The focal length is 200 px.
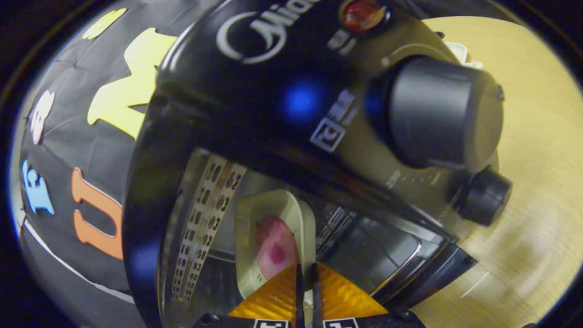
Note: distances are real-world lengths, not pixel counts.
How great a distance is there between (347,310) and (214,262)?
302 millimetres

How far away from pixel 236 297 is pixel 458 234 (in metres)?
0.299

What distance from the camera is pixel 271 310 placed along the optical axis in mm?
65

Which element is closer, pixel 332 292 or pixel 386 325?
pixel 386 325

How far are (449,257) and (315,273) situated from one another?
10.4 centimetres

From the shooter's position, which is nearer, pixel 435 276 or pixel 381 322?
pixel 381 322

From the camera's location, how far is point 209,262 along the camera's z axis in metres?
0.285

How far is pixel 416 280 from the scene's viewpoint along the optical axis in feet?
0.360

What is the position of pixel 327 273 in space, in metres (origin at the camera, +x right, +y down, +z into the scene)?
(0.022, 0.077, 0.105)

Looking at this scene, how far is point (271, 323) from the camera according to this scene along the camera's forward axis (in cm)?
5.3

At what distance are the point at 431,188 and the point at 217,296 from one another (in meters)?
0.306

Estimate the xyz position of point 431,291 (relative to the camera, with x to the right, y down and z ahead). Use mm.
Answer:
(118, 117, 101)

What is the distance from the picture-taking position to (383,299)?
120 millimetres

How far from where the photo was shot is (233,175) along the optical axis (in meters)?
0.151

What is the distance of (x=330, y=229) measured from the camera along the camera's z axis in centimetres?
23.4

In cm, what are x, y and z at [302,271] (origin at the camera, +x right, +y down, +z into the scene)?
(0.7, 7.8, 11.1)

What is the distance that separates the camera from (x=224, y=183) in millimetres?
150

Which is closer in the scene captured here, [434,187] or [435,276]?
[434,187]

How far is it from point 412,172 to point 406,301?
15.4cm

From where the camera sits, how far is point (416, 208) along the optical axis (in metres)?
0.062
